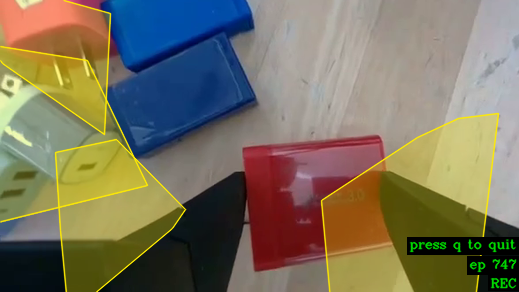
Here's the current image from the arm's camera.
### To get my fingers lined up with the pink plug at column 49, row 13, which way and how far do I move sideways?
Left: 9.3 cm.

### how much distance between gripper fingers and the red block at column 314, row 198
1.0 cm.

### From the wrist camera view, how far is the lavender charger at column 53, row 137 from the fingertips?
9.3 cm.

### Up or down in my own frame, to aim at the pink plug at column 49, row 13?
Up.

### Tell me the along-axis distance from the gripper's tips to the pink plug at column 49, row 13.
1.3 cm.

